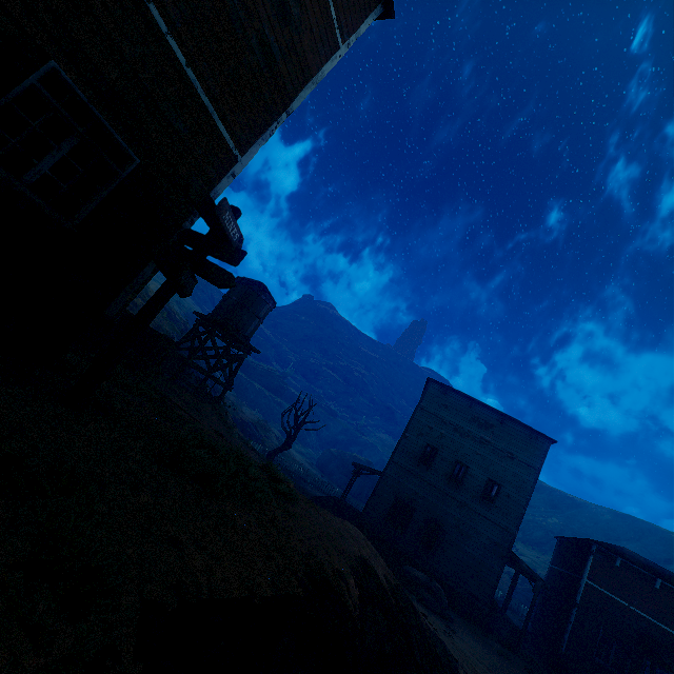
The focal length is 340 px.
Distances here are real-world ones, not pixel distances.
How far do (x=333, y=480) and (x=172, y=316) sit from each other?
1207 inches

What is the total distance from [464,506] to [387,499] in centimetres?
461

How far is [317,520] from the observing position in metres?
6.20

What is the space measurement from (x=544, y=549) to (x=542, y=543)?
119cm

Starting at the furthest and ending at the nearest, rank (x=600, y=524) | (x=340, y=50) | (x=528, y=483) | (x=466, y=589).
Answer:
(x=600, y=524), (x=528, y=483), (x=466, y=589), (x=340, y=50)

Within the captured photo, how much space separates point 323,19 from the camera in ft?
23.9

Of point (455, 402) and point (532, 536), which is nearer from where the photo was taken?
point (455, 402)

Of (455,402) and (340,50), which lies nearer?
(340,50)

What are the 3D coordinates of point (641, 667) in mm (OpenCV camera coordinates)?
(15323, 16593, 16938)

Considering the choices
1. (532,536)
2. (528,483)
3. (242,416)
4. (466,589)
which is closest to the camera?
(466,589)

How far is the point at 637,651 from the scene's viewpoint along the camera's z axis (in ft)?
56.7

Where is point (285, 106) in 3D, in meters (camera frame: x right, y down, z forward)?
(-1.10, -4.98, 7.29)

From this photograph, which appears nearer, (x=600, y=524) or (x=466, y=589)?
(x=466, y=589)

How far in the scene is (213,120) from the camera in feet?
20.1

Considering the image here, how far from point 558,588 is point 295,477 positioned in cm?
2017

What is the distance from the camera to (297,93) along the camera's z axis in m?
7.41

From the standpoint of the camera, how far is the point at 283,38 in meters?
6.70

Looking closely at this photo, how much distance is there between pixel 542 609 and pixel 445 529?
11409mm

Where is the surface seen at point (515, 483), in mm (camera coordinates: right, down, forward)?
(10726, 8828, 20250)

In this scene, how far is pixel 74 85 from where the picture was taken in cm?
444

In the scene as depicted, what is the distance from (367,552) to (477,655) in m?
11.8

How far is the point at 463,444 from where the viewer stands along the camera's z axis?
70.6 feet

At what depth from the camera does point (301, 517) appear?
18.8 ft
